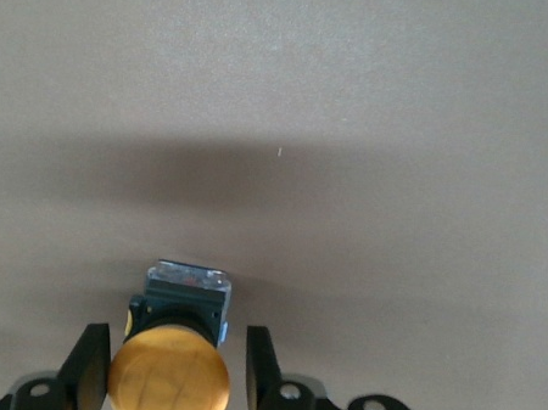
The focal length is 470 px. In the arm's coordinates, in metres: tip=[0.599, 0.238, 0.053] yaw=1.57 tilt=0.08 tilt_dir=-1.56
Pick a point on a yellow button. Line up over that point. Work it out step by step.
Yellow button: pixel (172, 374)
Where the gripper would land: (180, 353)
Gap right in the image ≈ 0.001 m
Gap up in the image ≈ 0.007 m (as if seen from straight overhead; perspective puts the point's pixel below the landing spot)
Image right, in the arm's axes = (cos(yaw), sin(yaw)) = (cos(1.57), sin(1.57)) = (0.001, 1.000)
Image up, in the arm's axes = (-sin(yaw), cos(yaw)) = (-1.000, 0.001)
Move = gap right * image right + gap up * image up = 0.001 * (0.001, 1.000) + 0.007 * (-1.000, 0.001) = (-0.007, 0.001) m
Goal = tip + move = (0.599, 0.238) + (-0.007, 0.001) = (0.592, 0.239) m
Length of the move = sqrt((-0.007)^2 + 0.001^2) = 0.007 m
Lined up already (within 0.02 m)? 0.007 < 0.02, so yes
